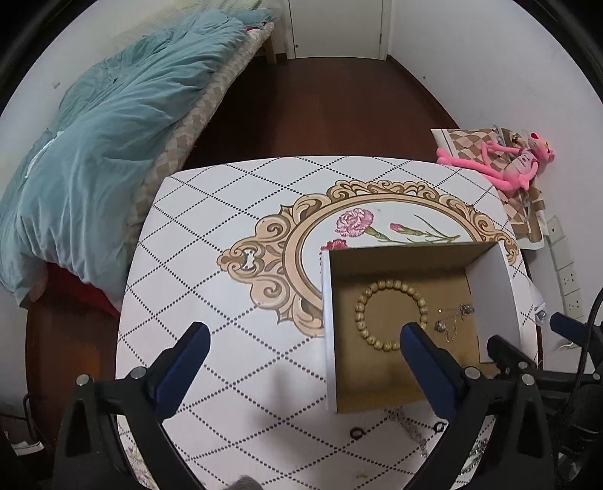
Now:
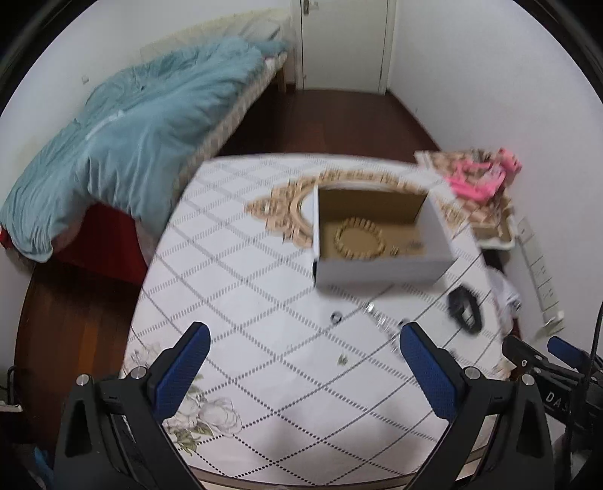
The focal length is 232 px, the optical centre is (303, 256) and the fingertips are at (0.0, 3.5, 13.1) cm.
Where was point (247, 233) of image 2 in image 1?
[226, 305]
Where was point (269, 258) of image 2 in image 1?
[261, 350]
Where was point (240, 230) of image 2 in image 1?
[216, 298]
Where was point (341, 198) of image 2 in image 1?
[364, 257]
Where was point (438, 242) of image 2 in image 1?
[503, 310]
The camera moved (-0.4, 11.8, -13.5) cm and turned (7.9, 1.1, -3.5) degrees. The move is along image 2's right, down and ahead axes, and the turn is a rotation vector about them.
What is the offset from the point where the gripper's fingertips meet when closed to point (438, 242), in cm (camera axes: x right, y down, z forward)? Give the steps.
In image 1: (503, 310)
Lens distortion: too large to triangulate
Depth ≈ 28.9 cm
Right of the camera ≈ 19.3 cm
Down from the camera ≈ -2.0 cm
Offset = (right, down, depth) − fingertips = (19.3, -2.0, 28.9) − (0.0, 3.5, 13.1) = (19.3, -5.5, 15.8) cm
If I closed now, would that point be between the fingertips? no
